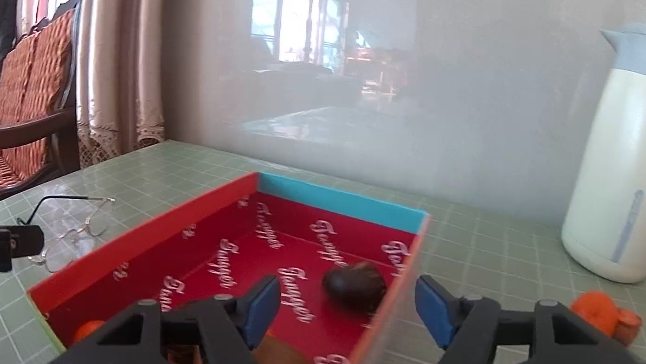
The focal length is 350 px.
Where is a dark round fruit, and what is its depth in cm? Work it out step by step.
Pixel: (354, 285)
Edges: (341, 309), (368, 261)
Span in pixels = sqrt((368 - 341)^2 + (309 - 261)^2) = 55 px
Actual span: about 3.8 cm
Distance from the camera = focal length * actual span / span in pixels = 350 * 3.8 / 55 = 24.2 cm
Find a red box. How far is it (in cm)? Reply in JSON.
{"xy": [138, 245], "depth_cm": 19.8}
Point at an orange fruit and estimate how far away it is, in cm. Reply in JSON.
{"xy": [594, 310], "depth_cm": 18.8}
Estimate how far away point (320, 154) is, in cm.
52.9
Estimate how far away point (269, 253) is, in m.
0.286
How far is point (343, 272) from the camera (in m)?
0.230
